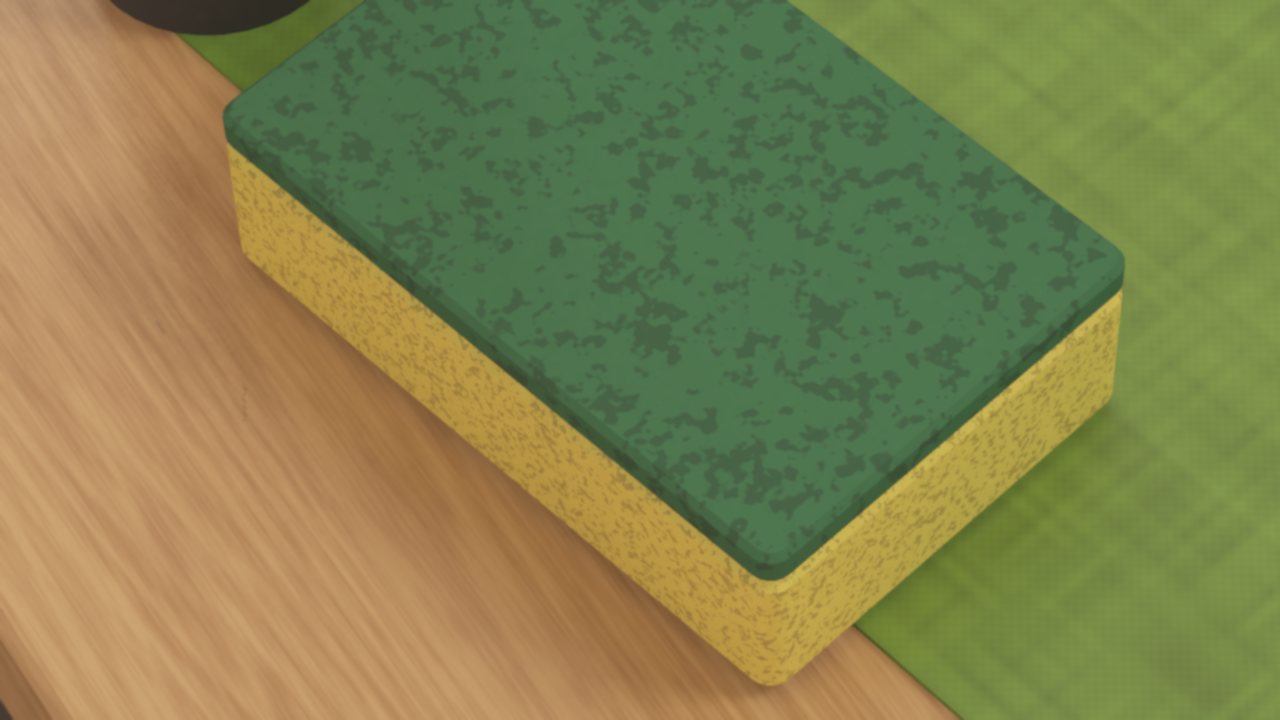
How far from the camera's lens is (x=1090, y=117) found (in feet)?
2.276

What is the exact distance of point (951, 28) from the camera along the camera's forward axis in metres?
0.704

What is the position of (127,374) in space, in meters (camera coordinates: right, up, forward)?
(-0.072, -0.002, 0.672)

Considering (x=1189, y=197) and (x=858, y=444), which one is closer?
(x=858, y=444)

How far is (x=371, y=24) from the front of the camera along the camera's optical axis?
66.5 centimetres

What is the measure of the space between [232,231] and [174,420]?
1.32 inches

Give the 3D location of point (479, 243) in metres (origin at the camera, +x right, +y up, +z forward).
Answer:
(-0.021, 0.016, 0.642)

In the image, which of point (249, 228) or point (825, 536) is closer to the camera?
point (825, 536)

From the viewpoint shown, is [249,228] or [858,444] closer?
[858,444]

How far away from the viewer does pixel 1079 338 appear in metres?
0.641

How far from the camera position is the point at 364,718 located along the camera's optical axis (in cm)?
63.8

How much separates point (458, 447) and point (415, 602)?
26 millimetres

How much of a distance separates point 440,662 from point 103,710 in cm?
4.5

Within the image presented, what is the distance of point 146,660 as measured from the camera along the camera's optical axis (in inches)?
25.37

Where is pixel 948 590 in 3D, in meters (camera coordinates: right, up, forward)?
(0.042, -0.031, 0.647)

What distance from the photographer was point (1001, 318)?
63.3cm

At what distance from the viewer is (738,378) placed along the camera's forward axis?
62.8 centimetres

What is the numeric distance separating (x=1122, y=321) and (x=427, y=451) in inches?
3.90

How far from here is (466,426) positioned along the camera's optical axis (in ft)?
2.157

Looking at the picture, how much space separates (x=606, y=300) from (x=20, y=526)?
89 millimetres

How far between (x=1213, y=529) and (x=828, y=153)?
0.073m
